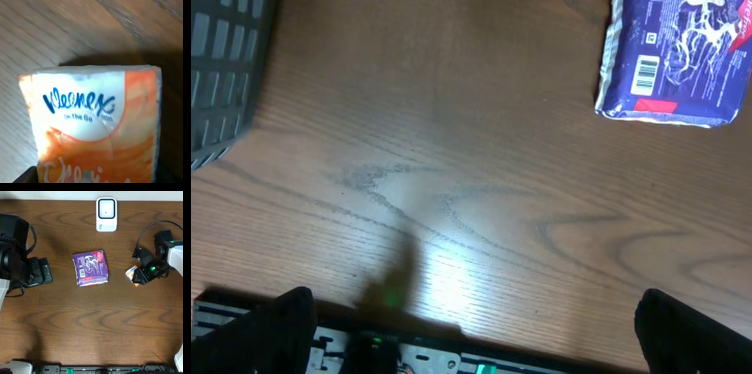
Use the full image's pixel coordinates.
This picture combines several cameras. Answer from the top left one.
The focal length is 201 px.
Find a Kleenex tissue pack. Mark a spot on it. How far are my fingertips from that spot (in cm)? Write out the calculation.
Where the fingertips would meet: at (89, 181), depth ~ 9.5 cm
Kleenex tissue pack: at (95, 151), depth ~ 7.0 cm
Forward = object depth - fingertip depth = 7.0 - 9.5 = -2.5 cm
Right of the fingertips ~ 0.2 cm
Down from the fingertips ~ -2.0 cm
Straight-line distance = sqrt(forward**2 + right**2 + down**2) = sqrt((-2.5)**2 + 0.2**2 + (-2.0)**2) = 3.2 cm
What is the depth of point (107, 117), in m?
0.067
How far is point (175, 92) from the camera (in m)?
0.085
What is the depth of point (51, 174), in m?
0.076
